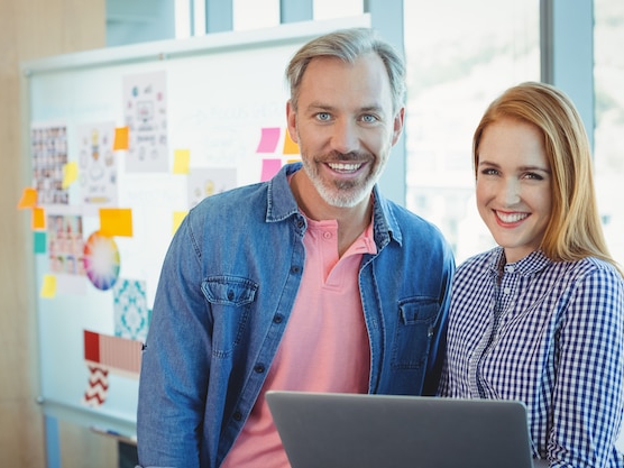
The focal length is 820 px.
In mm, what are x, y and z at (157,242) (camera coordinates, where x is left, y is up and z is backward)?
(596, -35, -3162)

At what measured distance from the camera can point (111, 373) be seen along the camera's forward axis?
3.37m

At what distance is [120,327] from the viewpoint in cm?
332

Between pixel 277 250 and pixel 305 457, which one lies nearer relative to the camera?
pixel 305 457

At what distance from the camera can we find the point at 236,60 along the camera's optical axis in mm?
2878

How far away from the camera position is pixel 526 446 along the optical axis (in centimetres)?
125

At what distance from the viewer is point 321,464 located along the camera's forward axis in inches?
53.4

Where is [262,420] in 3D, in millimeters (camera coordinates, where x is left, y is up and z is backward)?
(110, -411, -1806)

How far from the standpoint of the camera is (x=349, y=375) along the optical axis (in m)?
1.81

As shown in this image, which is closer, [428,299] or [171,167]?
[428,299]

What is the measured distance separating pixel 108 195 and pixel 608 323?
237cm

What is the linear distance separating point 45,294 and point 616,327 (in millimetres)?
2800

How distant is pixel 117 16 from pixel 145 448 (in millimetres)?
4028

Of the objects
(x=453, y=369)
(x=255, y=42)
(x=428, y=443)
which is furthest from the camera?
(x=255, y=42)

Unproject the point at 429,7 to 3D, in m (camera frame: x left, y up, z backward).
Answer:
(-0.46, 0.89, -3.21)

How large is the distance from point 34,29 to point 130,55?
88 cm

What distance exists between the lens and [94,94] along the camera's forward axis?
338 cm

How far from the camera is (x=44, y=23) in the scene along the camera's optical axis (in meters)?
3.82

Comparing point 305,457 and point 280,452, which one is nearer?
point 305,457

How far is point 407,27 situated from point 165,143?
1.08m

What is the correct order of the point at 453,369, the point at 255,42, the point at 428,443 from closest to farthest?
1. the point at 428,443
2. the point at 453,369
3. the point at 255,42

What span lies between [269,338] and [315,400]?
0.51 meters

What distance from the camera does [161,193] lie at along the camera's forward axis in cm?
312
